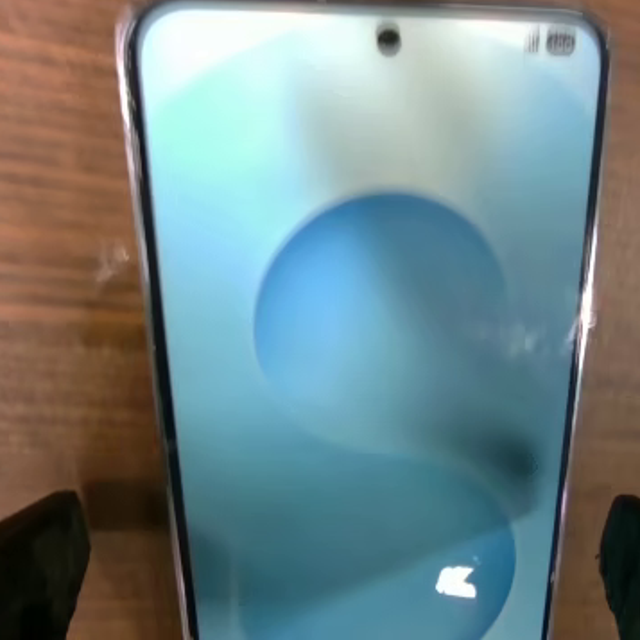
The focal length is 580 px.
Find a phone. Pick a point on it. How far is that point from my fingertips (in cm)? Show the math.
Where the fingertips would meet: pixel (348, 524), depth ~ 9.5 cm
Phone: pixel (363, 138), depth ~ 8.4 cm
Ahead = object depth - fingertip depth = 8.4 - 9.5 = -1.1 cm
Right of the fingertips ~ 0.2 cm
Down from the fingertips ~ -6.0 cm
Straight-line distance = sqrt(ahead**2 + right**2 + down**2) = sqrt((-1.1)**2 + 0.2**2 + (-6.0)**2) = 6.1 cm
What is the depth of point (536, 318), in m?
0.098
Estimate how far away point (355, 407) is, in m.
0.096
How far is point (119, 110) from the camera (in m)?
0.082
